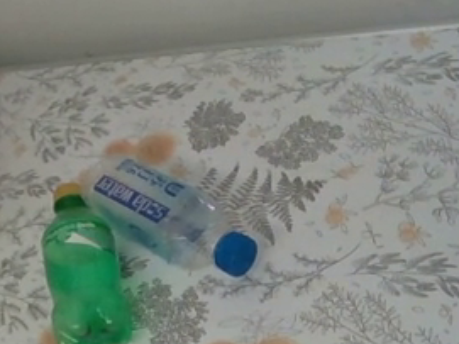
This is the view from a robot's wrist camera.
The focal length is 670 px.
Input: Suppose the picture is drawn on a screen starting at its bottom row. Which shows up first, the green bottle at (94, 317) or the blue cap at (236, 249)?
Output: The green bottle
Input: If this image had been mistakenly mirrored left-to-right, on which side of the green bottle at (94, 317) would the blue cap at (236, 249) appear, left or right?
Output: Left
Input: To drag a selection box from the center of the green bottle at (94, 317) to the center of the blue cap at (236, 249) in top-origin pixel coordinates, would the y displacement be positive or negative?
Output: Negative
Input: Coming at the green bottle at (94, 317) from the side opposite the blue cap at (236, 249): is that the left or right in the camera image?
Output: Left
